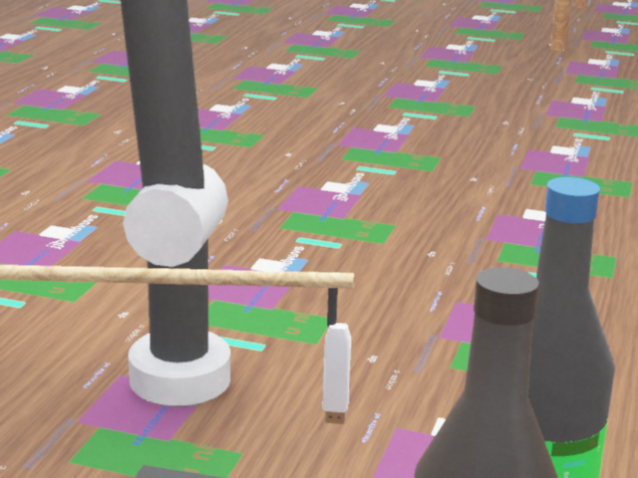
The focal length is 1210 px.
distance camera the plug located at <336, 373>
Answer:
~493 mm.
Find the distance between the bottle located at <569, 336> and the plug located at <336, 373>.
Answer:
~265 mm.
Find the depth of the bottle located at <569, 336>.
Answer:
~716 mm.
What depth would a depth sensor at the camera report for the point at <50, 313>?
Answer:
~1193 mm.
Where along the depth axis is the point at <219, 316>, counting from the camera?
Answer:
~1198 mm.
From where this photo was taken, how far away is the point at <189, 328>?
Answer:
~1028 mm.
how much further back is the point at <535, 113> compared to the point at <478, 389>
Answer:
~1254 mm.
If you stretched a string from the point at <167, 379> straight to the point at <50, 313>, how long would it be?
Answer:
~222 mm.
